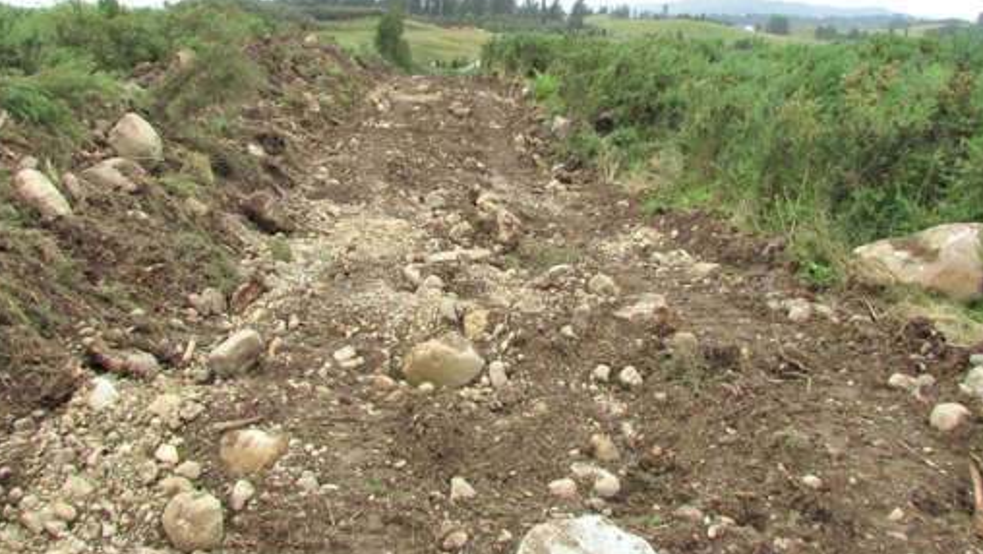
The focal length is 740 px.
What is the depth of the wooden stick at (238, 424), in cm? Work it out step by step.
Opposite edges: (209, 428), (261, 418)
Physical size ≈ 21.5 cm
Size in pixels = √((261 − 209)² + (428 − 418)²) = 53 px
Distance = focal length × physical size ÷ size in pixels = 740 × 21.5 ÷ 53 = 300.2 cm
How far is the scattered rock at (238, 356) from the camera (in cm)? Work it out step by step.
Opposite edges: (210, 374), (262, 334)
Physical size ≈ 31.4 cm
Size in pixels = √((262 − 210)² + (374 − 334)²) = 66 px
Distance = focal length × physical size ÷ size in pixels = 740 × 31.4 ÷ 66 = 352.1 cm
